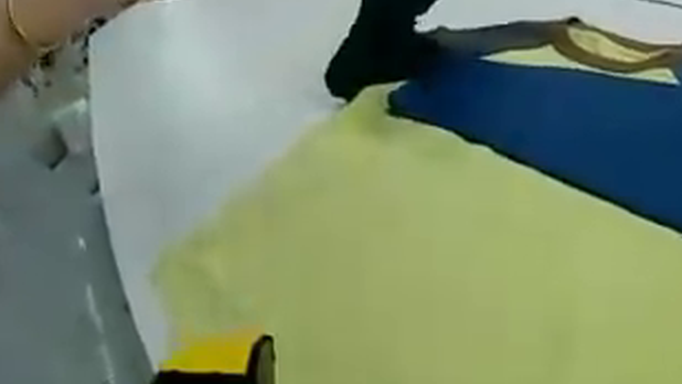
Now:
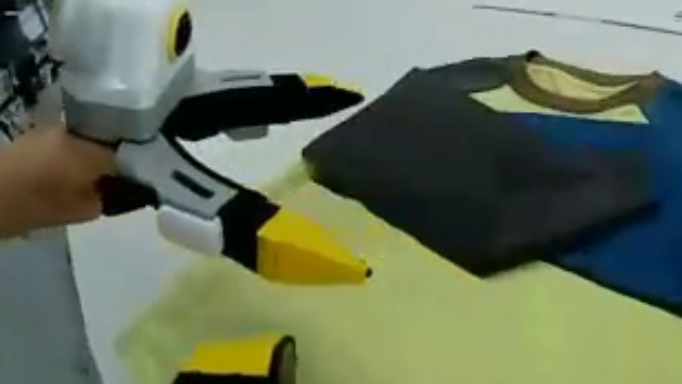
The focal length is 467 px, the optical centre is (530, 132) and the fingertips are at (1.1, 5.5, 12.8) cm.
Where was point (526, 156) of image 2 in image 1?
[565, 103]
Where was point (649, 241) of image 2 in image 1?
[676, 179]
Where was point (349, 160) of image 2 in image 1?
[395, 101]
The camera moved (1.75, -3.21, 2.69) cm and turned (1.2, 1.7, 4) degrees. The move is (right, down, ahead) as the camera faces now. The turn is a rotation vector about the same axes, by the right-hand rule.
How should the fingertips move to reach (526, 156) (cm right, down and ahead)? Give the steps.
Match in image 1: (565, 103)
Lens distortion: small
With the camera's turn undone = (565, 103) rotated by (-1.2, -1.7, -4) degrees = (549, 111)
Disparity in y = 111 - 156 = -45 px
Pixels from centre = 111 - 132 = -21 px
Depth = (focal length * move down - pixels from centre * move ahead) / disparity = (467 * (-3.21) - (-21) * 2.69) / (-45) = (-1499.07 - (-56.49)) / (-45) = -1442.58 / (-45) = 32.1 cm
Right of the camera = (x - centre x) * depth / focal length = (526 - 530) * 32.1 / 467 = -0.3 cm
Down from the camera = (y - centre y) * depth / focal length = (156 - 132) * 32.1 / 467 = 1.6 cm
From the fingertips = (right, down, depth) - fingertips = (-0.3, 1.6, 32.1) - (1.1, 5.5, 12.8) = (-1.4, -3.9, 19.3) cm
Between the fingers? no
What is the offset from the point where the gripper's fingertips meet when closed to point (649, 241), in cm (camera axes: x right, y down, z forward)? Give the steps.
Match in image 1: (676, 179)
Lens distortion: small
With the camera's turn undone = (676, 179) rotated by (-1.2, -1.7, -4) degrees = (664, 179)
Disparity in y = 179 - 241 = -62 px
Pixels from centre = 179 - 132 = 47 px
Depth = (focal length * move down - pixels from centre * move ahead) / disparity = (467 * (-3.21) - 47 * 2.69) / (-62) = (-1499.07 - 126.43) / (-62) = -1625.5 / (-62) = 26.2 cm
Right of the camera ~ 7.0 cm
Down from the camera ~ 6.4 cm
From the fingertips = (right, down, depth) - fingertips = (7.0, 6.4, 26.2) - (1.1, 5.5, 12.8) = (5.9, 0.9, 13.4) cm
Between the fingers? no
